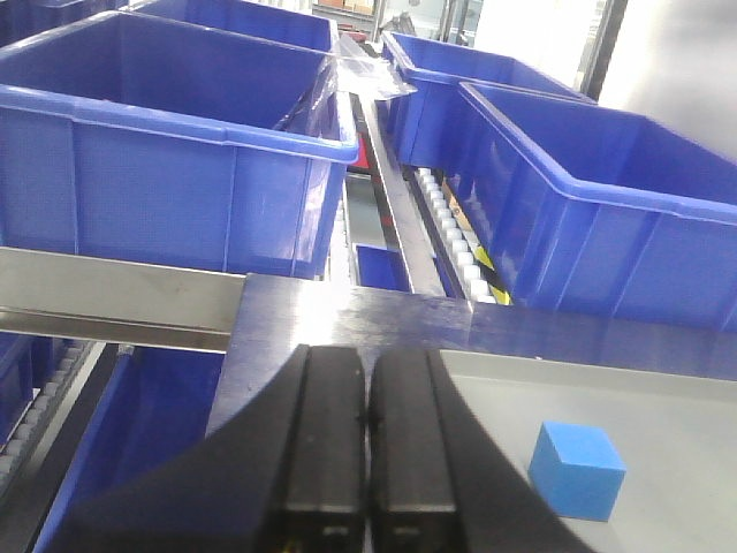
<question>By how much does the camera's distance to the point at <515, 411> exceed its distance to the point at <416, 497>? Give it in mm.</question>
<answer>Just about 319 millimeters.</answer>
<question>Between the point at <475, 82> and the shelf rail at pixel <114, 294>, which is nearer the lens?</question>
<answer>The closer one is the shelf rail at pixel <114, 294>.</answer>
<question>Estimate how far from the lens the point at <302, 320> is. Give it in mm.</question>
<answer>Its depth is about 469 millimeters.</answer>
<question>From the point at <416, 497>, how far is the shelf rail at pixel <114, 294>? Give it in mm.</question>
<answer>Close to 542 millimeters.</answer>
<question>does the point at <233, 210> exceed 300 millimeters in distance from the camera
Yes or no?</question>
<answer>yes</answer>
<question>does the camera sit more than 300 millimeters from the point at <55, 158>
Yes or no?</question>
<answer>yes</answer>
